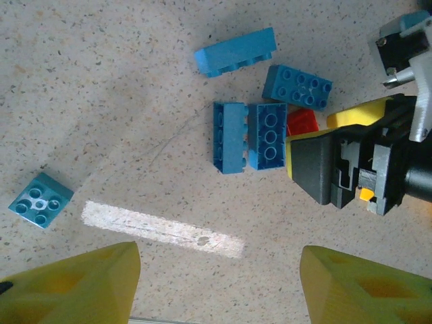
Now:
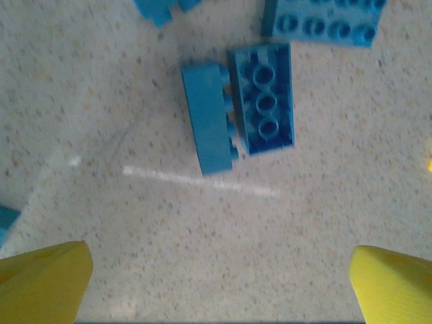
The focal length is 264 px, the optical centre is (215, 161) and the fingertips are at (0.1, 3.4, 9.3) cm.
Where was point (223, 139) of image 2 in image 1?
[240, 150]
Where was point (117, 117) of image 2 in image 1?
[166, 130]
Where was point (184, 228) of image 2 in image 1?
[192, 224]
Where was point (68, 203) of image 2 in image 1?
[112, 190]
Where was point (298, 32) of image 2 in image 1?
[286, 97]
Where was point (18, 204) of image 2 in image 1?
[74, 186]
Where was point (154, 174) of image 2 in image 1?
[180, 175]
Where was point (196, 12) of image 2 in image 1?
[229, 73]
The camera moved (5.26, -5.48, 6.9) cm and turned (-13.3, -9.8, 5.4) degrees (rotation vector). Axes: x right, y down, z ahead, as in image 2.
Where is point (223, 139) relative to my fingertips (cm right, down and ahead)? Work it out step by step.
In image 1: (240, 150)
Lens distortion: small
With the camera's turn undone = (240, 150) rotated by (13.3, 9.8, -5.4) degrees = (285, 81)
Parallax in x = 285 − 223 = 62 px
Pixels from centre = 285 − 215 = 70 px
Depth = (focal length × move right − pixels from centre × move ahead) ÷ parallax = (264 × 5.26 − 70 × 6.9) ÷ 62 = (1388.64 − 483) ÷ 62 = 905.64 ÷ 62 = 14.6 cm
Right of the camera = (x − centre x) × depth ÷ focal length = (223 − 215) × 14.6 ÷ 264 = 0.4 cm
Down from the camera = (y − centre y) × depth ÷ focal length = (139 − 161) × 14.6 ÷ 264 = -1.2 cm
Offset = (right, down, depth) − fingertips = (0.4, -1.2, 14.6) − (0.1, 3.4, 9.3) = (0.3, -4.6, 5.3) cm
Between the fingers? no
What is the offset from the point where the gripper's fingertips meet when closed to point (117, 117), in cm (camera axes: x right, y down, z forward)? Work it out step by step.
In image 1: (166, 130)
Lens distortion: small
With the camera's turn undone = (166, 130) rotated by (13.3, 9.8, -5.4) degrees = (205, 69)
Parallax in x = 205 − 117 = 88 px
Pixels from centre = 205 − 215 = -10 px
Depth = (focal length × move right − pixels from centre × move ahead) ÷ parallax = (264 × 5.26 − (-10) × 6.9) ÷ 88 = (1388.64 − (-69)) ÷ 88 = 1457.64 ÷ 88 = 16.6 cm
Right of the camera = (x − centre x) × depth ÷ focal length = (117 − 215) × 16.6 ÷ 264 = -6.2 cm
Down from the camera = (y − centre y) × depth ÷ focal length = (117 − 161) × 16.6 ÷ 264 = -2.8 cm
Offset = (right, down, depth) − fingertips = (-6.2, -2.8, 16.6) − (0.1, 3.4, 9.3) = (-6.3, -6.2, 7.3) cm
Between the fingers? no
